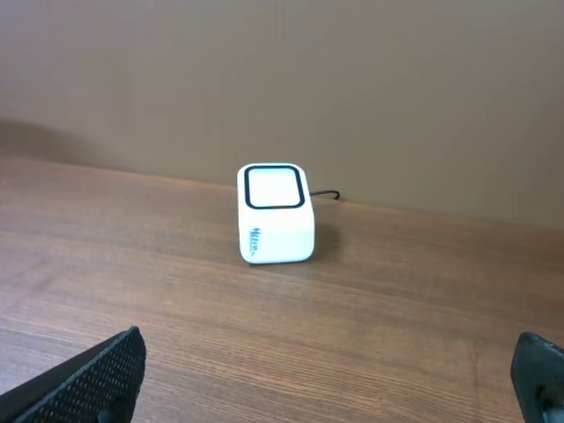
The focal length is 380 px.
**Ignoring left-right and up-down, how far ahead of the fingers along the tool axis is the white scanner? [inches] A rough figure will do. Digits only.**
13

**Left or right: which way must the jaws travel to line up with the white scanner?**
left

